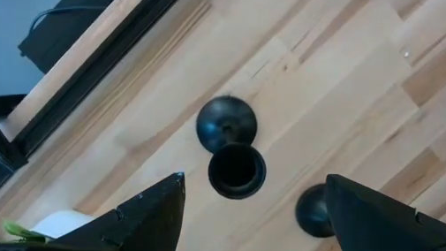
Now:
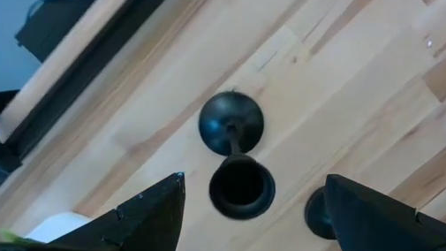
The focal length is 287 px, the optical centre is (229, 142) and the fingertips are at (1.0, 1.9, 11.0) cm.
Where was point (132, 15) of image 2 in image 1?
[134, 27]
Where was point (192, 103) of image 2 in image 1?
[190, 107]
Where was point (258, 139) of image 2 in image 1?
[251, 139]
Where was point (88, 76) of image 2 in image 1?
[93, 81]
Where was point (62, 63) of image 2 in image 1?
[69, 68]
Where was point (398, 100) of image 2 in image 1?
[380, 105]
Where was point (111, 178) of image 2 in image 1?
[112, 177]
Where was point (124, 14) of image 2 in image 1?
[128, 26]
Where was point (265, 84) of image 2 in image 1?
[258, 89]
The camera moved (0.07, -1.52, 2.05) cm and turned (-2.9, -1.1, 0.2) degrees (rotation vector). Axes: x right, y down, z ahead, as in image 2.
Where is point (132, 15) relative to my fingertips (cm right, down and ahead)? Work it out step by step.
Same point in image 1: (134, 27)
Lens distortion: small
Corrected for the turn = (134, 27) rotated by (2.9, 1.1, -0.2) degrees = (138, 11)
Parallax in x = 138 - 132 = 6 px, too small to triangulate
Depth by eye ≈ 26.7 cm
Right of the camera ≈ -9.2 cm
Down from the camera ≈ -11.9 cm
From the fingertips = (right, down, depth) - fingertips = (-9.2, -11.9, 26.7) - (1.0, 1.9, 11.0) = (-10.2, -13.8, 15.7) cm
If I closed now, would that point be between the fingertips? no
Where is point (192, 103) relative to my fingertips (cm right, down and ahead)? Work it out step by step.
Same point in image 1: (190, 107)
Lens distortion: small
Corrected for the turn = (190, 107) rotated by (2.9, 1.1, -0.2) degrees = (195, 92)
Parallax in y = 92 - 103 = -11 px
Pixels from centre = 92 - 142 = -50 px
Depth = (focal length × move down - pixels from centre × move ahead) / parallax = (287 × (-1.52) - (-50) × 2.05) / (-11) = (-436.24 - (-102.5)) / (-11) = -333.74 / (-11) = 30.3 cm
Right of the camera = (x - centre x) × depth / focal length = (192 - 229) × 30.3 / 287 = -3.9 cm
Down from the camera = (y - centre y) × depth / focal length = (103 - 142) × 30.3 / 287 = -4.1 cm
From the fingertips = (right, down, depth) - fingertips = (-3.9, -4.1, 30.3) - (1.0, 1.9, 11.0) = (-4.9, -6.0, 19.3) cm
If I closed now, would that point be between the fingertips? no
